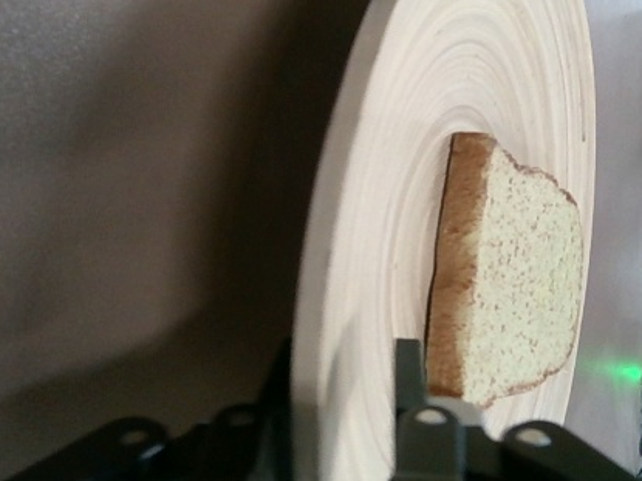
Input: up or down in the cam view to aim at the plate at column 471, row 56
Tell me briefly.
Output: Should be up.
Input: vertical offset of the toast from the tool axis in the gripper's own frame (metres)? Tell me briefly.
Output: Around 0.002m up, I think.
Input: Tell me how far into the scene the plate sits, measured from the camera. Use metres. Tell me briefly.
Output: Depth: 0.248m.
Input: Operator question: is the plate to the gripper's left in this view? Yes or no?
Output: no
Input: gripper has to go left to reach the toast? Yes or no?
Output: no
Input: Along the line the hand is pointing, how far ahead of the fingertips does the toast lie (metres)? Tell me briefly.
Output: About 0.111m.
